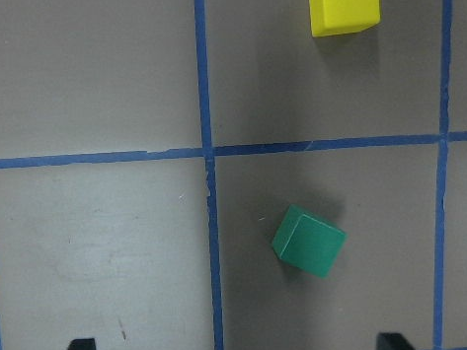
The image puts the green cube at a depth of 43.4 centimetres.
The green cube measures 6.1 centimetres across.
